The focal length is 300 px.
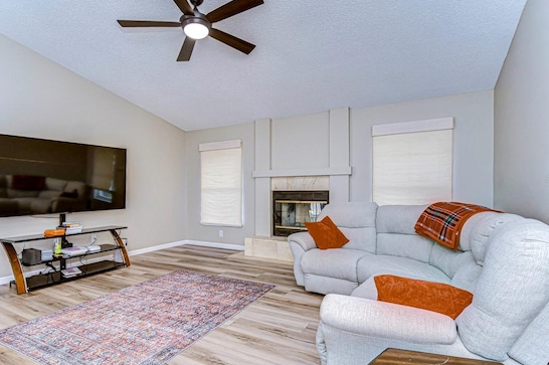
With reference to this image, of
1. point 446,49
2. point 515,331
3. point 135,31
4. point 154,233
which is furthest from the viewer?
point 154,233

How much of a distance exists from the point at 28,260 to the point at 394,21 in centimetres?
454

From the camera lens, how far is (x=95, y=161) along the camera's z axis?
13.3 feet

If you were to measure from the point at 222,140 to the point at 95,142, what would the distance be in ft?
7.01

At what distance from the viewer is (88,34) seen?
3331 millimetres

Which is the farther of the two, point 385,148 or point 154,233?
point 154,233

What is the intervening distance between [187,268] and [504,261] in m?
3.69

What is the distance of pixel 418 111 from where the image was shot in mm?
4169

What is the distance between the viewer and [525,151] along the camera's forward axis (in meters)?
2.51

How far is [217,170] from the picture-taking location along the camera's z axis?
567 cm

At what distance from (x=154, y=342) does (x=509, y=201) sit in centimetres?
340

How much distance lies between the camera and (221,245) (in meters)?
5.58

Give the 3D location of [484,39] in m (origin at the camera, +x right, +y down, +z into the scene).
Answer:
(2.01, -1.38, 2.98)

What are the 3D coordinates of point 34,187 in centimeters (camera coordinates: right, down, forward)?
(-285, 6, 339)

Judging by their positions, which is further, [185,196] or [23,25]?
[185,196]

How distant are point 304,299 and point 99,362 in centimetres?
181

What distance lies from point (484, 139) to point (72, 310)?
4.91 m

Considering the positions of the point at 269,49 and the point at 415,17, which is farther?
the point at 269,49

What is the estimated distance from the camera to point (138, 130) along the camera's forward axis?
4.98 metres

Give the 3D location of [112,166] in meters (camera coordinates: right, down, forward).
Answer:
(-2.40, -0.24, 4.27)

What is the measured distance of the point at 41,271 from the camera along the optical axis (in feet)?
12.0

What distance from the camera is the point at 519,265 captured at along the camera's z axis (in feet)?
3.77

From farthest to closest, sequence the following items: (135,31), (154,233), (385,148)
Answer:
(154,233) → (385,148) → (135,31)
